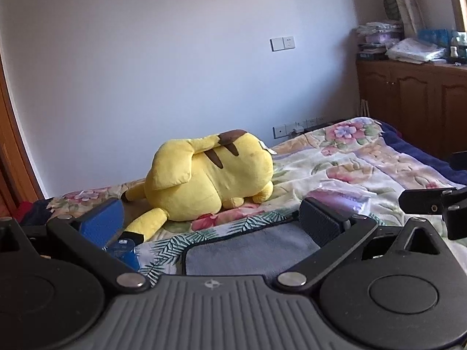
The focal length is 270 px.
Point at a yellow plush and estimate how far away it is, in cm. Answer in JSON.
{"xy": [195, 177], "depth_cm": 76.4}
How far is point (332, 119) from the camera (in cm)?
193.2
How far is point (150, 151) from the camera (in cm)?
183.0
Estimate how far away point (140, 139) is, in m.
1.799
